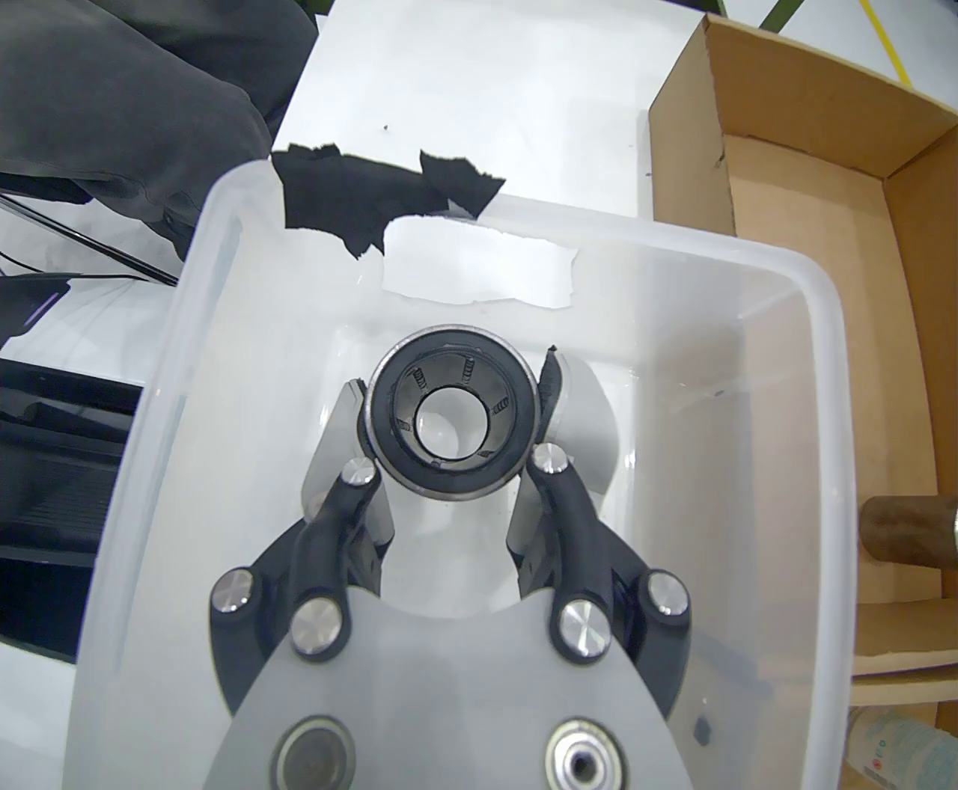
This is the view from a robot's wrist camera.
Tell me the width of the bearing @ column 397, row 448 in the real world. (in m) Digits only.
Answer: 0.051
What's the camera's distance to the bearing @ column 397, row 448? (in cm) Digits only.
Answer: 10.5
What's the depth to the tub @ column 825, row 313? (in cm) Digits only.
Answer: 10.5
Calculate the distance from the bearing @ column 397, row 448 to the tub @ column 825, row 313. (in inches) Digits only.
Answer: 5.5
